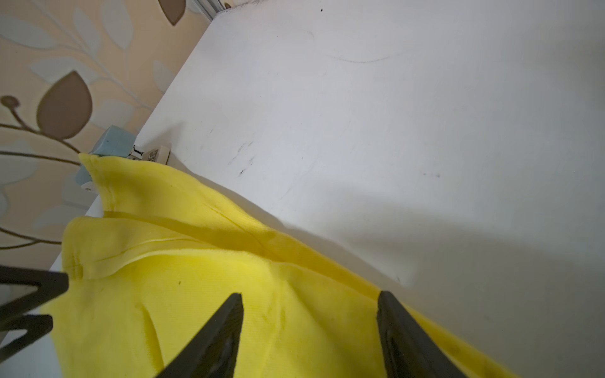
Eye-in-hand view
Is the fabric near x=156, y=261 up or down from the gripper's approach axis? Down.
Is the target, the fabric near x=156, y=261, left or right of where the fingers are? left
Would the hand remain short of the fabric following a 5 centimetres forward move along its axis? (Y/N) Y.
